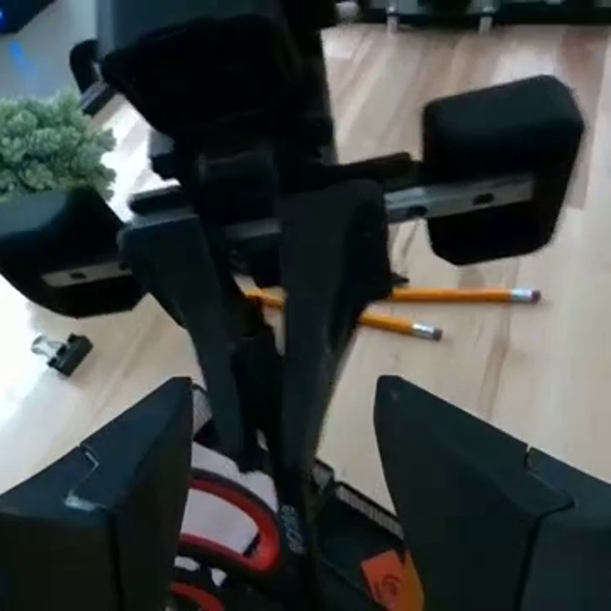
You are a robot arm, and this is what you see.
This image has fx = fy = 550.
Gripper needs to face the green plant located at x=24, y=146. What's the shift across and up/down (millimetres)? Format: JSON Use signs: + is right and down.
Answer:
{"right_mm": -181, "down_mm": -30}
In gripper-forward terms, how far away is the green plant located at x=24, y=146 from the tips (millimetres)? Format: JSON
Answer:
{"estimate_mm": 342}
